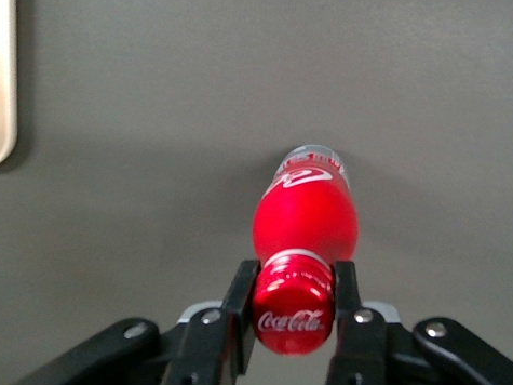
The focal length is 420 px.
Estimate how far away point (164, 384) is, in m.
0.078
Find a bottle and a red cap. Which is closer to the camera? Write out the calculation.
Bottle: at (305, 218), depth: about 17.1 cm
Red cap: at (293, 297), depth: about 12.5 cm
Compare the depths: 12.5 < 17.1
Answer: red cap
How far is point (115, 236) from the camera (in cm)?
32.9
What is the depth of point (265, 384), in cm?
35.0
